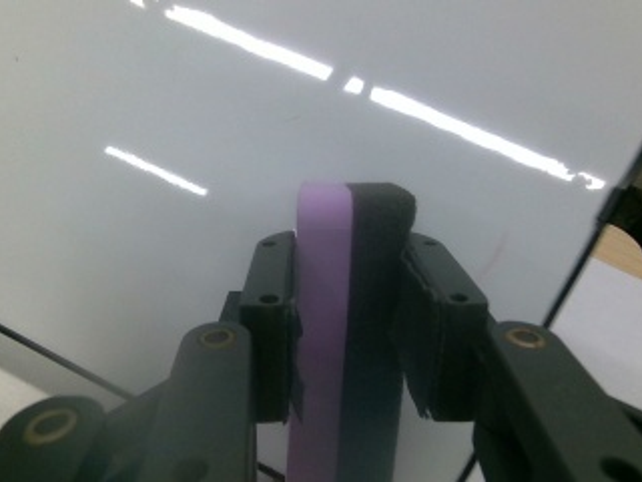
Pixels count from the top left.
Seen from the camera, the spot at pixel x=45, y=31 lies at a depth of 0.159 m.
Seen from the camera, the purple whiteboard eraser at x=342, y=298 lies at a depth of 0.102 m.
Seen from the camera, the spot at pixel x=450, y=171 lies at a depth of 0.150 m.
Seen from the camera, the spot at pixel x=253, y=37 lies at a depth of 0.153 m.
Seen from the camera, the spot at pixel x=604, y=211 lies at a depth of 0.147 m.
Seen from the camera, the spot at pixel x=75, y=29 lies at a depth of 0.158 m.
